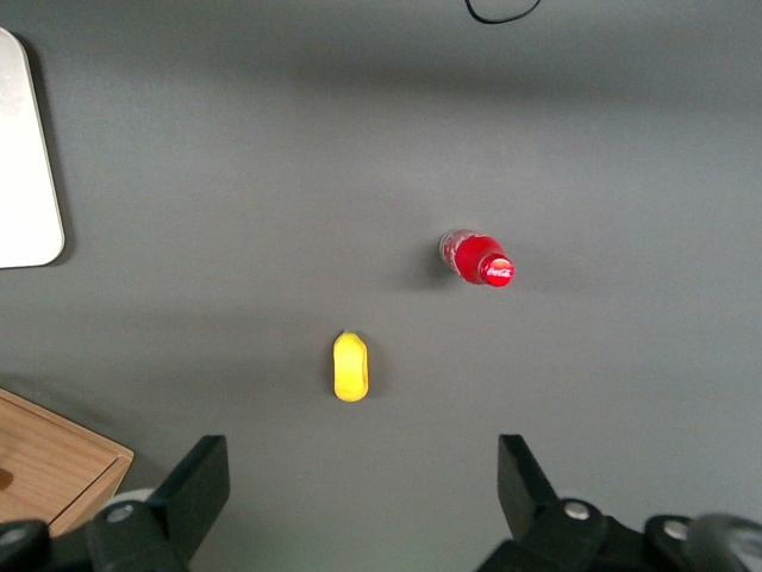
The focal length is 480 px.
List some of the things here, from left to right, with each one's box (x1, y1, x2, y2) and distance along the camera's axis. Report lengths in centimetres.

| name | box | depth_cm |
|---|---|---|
| yellow plastic object | [333, 331, 369, 402] | 58.1 |
| red coca-cola bottle | [441, 229, 514, 287] | 46.6 |

